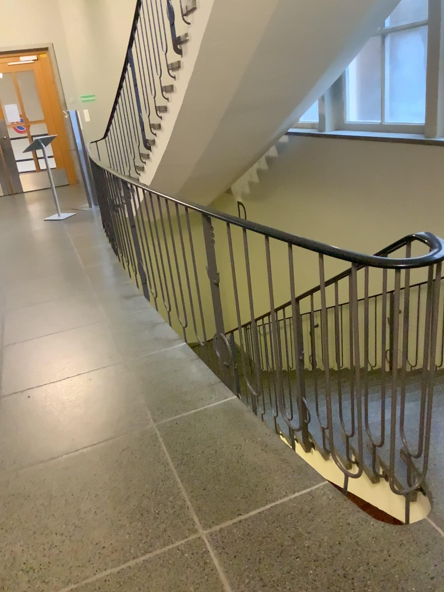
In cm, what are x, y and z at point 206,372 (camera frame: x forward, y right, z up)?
(265, -8, -45)

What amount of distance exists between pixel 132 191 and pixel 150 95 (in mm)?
1780

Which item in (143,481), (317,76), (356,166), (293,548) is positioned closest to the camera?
(293,548)

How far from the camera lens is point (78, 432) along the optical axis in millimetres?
2266

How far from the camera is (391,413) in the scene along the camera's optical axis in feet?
5.76

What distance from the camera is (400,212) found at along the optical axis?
455cm

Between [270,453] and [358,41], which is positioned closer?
[270,453]

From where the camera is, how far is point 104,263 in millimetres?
4621

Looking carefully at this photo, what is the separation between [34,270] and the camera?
4.70 meters

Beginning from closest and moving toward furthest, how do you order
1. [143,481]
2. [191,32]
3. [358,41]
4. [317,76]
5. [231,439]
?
[143,481] < [231,439] < [191,32] < [358,41] < [317,76]

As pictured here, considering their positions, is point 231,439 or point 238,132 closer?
point 231,439

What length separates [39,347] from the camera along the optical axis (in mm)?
3152

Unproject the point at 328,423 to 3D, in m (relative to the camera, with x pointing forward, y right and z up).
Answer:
(1.88, 0.41, -0.51)

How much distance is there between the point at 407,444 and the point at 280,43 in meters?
2.86

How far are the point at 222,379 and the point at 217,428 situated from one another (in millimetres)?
388

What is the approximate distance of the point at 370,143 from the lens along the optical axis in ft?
15.0

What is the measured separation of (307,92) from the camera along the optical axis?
447cm

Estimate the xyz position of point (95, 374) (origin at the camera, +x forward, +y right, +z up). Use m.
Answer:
(2.74, -0.71, -0.48)

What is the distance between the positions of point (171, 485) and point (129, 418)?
518 millimetres

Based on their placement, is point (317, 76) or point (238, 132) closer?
point (317, 76)

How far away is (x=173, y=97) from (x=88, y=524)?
3.62 metres

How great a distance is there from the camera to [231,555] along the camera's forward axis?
158cm

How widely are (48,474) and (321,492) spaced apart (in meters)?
1.11
